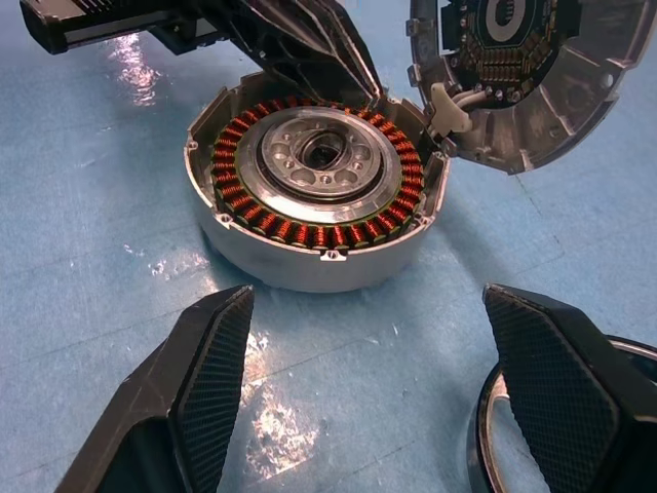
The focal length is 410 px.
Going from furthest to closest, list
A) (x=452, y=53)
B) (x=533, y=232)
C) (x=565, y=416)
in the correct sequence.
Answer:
(x=533, y=232)
(x=452, y=53)
(x=565, y=416)

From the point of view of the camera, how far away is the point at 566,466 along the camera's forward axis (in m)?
0.070

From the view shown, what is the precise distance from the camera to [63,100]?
19.6 cm

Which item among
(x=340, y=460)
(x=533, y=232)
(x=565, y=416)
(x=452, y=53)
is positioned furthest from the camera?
(x=533, y=232)

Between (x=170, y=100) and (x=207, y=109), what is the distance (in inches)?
2.68

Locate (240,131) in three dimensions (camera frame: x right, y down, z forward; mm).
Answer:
(-33, -45, 155)

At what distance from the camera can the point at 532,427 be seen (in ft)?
0.269

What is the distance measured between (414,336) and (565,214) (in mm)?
98

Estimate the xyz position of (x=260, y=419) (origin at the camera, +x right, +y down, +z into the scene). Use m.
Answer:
(-0.020, 0.053, 0.124)

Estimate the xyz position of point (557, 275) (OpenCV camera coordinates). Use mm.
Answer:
(94, 11, 162)

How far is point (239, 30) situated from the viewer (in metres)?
0.148

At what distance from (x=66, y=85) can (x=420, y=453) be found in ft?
0.758

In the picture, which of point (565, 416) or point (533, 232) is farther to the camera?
point (533, 232)

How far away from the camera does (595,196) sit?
190 millimetres

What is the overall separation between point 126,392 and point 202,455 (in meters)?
0.017

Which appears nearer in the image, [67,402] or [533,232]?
[67,402]

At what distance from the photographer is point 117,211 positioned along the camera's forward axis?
16.3 centimetres

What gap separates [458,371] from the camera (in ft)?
0.447

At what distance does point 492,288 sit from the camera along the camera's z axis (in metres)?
0.103

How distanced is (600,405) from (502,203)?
0.132 metres

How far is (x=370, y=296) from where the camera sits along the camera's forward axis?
0.150 meters

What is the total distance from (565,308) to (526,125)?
0.062 meters

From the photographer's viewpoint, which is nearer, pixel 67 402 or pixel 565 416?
pixel 565 416
